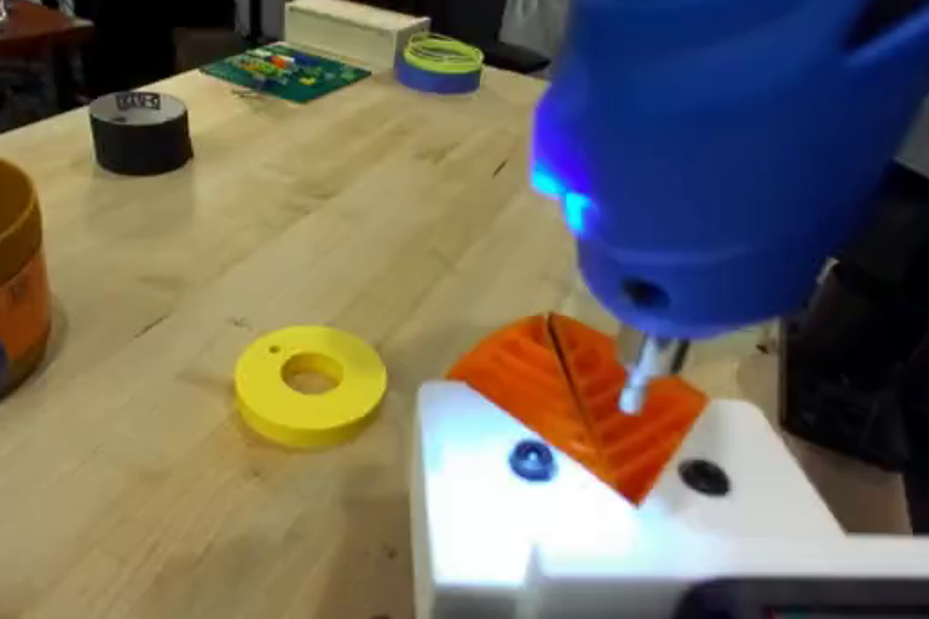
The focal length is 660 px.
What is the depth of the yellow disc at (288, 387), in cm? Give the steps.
True size ≈ 8.6 cm
Edge pixels: (235, 387), (385, 387)
Size in pixels = 385 − 235 = 150 px
Distance from the camera = focal length × true size / size in pixels = 660 × 8.6 / 150 = 37.8 cm
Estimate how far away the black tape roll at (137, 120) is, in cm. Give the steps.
True size ≈ 7.9 cm
Edge pixels: (94, 139), (186, 126)
Size in pixels = √((186 − 94)² + (139 − 126)²) = 93 px
Distance from the camera = focal length × true size / size in pixels = 660 × 7.9 / 93 = 56.1 cm
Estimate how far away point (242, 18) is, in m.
2.738
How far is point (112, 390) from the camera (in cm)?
38.1
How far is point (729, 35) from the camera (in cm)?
8.7
